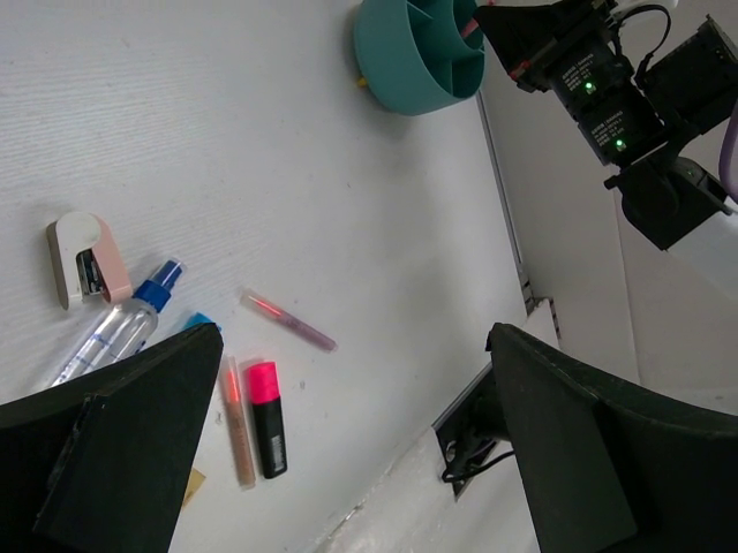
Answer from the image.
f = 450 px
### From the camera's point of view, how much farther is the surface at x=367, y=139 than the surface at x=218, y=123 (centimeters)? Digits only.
13.3

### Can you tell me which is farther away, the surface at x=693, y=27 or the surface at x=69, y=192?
surface at x=693, y=27

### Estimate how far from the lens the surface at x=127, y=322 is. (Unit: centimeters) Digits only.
32.5

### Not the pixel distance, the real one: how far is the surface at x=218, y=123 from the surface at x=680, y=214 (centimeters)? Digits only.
40.8

